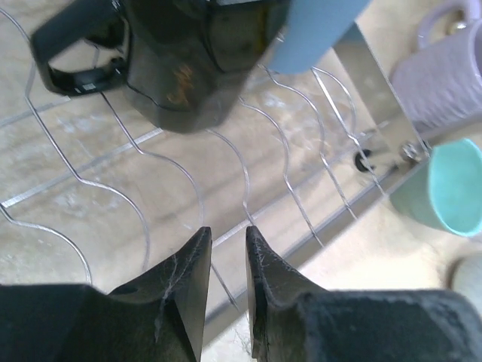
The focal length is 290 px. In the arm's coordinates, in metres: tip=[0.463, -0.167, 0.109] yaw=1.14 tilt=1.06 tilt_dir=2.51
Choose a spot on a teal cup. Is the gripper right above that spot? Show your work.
Teal cup: pixel (440, 196)
Going straight down, the gripper lands at: (195, 236)
Gap right in the image ≈ 0.257 m
Gap up in the image ≈ 0.041 m
Image right, in the arm's axes = (cos(yaw), sin(yaw)) = (cos(1.14), sin(1.14)) = (0.418, 0.909)
Image up, in the arm's axes = (-sin(yaw), cos(yaw)) = (-0.909, 0.418)
Move = gap right × image right + gap up × image up = 0.257 × (0.418, 0.909) + 0.041 × (-0.909, 0.418) = (0.070, 0.251) m
New position = tip + move = (0.463, -0.167) + (0.070, 0.251) = (0.533, 0.084) m
Distance to move = √(0.070² + 0.251²) = 0.261 m
Lined up (within 0.02 m)? 0.261 ≥ 0.02, so no
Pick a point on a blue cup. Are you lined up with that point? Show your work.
Blue cup: pixel (317, 23)
Going straight down, the gripper lands at: (195, 236)
Gap right in the image ≈ 0.051 m
Gap up in the image ≈ 0.124 m
Image right, in the arm's axes = (cos(yaw), sin(yaw)) = (cos(1.14), sin(1.14)) = (0.418, 0.909)
Image up, in the arm's axes = (-sin(yaw), cos(yaw)) = (-0.909, 0.418)
Move = gap right × image right + gap up × image up = 0.051 × (0.418, 0.909) + 0.124 × (-0.909, 0.418) = (-0.091, 0.098) m
New position = tip + move = (0.463, -0.167) + (-0.091, 0.098) = (0.372, -0.069) m
Distance to move = √((-0.091)² + 0.098²) = 0.134 m
Lined up (within 0.02 m)? 0.134 ≥ 0.02, so no
